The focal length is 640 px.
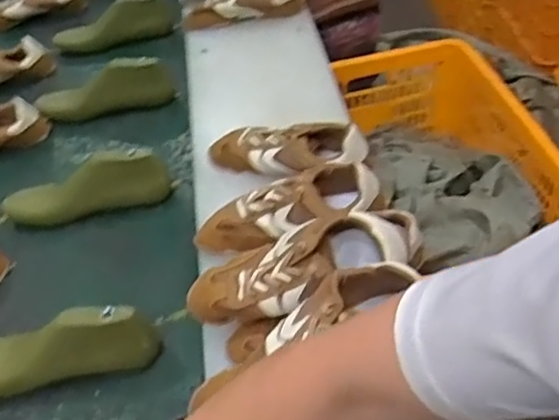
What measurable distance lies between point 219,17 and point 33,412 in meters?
0.80

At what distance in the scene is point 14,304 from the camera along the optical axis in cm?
84.1

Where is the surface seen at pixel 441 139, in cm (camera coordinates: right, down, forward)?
(35.9, -15.7, 141.7)

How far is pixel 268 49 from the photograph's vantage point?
123.8cm

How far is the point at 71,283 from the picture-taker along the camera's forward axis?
862 mm

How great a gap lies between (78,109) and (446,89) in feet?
2.57

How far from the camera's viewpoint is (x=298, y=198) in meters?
0.77

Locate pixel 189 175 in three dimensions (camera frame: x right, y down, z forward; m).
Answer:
(-0.143, -0.055, 1.030)

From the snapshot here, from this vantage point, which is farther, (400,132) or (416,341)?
(400,132)

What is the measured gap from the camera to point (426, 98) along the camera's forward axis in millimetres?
1435

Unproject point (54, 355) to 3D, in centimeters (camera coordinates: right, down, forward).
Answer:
(-24.7, 16.0, 70.8)

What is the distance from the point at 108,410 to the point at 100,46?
86.3 cm

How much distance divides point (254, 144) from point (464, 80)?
0.71m

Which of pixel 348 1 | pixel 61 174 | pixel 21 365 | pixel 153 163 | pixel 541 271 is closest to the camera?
pixel 541 271

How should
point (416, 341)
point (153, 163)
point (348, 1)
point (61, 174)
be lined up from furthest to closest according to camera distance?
1. point (348, 1)
2. point (61, 174)
3. point (153, 163)
4. point (416, 341)

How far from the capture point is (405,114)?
146.3cm

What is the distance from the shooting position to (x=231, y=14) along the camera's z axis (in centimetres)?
124.7

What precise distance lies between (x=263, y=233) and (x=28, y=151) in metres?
0.58

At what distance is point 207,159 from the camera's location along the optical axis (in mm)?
944

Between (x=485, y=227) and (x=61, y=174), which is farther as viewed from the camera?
(x=61, y=174)

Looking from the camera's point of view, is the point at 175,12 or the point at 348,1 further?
the point at 348,1

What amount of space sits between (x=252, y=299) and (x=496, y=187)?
547mm

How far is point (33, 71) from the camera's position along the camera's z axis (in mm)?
1311
